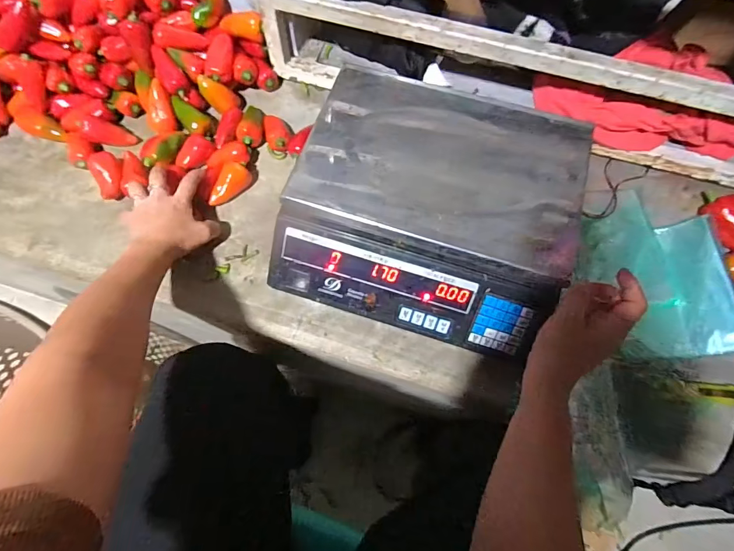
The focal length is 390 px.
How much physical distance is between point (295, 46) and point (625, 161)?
1.780 feet

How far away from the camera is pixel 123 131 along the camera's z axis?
0.595 m

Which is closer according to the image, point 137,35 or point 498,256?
point 498,256

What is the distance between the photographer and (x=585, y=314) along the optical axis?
371 mm

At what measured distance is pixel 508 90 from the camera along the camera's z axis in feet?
2.045

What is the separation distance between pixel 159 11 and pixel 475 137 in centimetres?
49.6

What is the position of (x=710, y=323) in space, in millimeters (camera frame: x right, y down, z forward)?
(420, 59, 481)

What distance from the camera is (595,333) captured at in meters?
0.370

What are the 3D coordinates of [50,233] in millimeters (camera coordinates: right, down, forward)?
(-440, -59, 548)

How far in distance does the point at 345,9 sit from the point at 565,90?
0.318 metres

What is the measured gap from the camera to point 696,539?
811mm

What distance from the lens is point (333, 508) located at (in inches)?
31.44

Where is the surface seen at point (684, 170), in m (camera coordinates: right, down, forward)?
(0.462, -0.153, 0.573)

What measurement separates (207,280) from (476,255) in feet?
1.141

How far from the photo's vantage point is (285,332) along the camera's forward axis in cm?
50.3

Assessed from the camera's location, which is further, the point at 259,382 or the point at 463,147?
the point at 259,382

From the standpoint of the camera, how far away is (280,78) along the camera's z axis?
65.8 centimetres

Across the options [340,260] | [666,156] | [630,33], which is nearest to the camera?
[340,260]

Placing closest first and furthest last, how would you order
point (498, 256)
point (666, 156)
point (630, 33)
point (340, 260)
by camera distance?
point (498, 256) < point (340, 260) < point (630, 33) < point (666, 156)

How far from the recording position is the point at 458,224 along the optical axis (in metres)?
0.438

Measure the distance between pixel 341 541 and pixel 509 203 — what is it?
42.8 centimetres

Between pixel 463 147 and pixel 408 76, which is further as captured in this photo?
pixel 408 76

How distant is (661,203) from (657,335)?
0.653ft
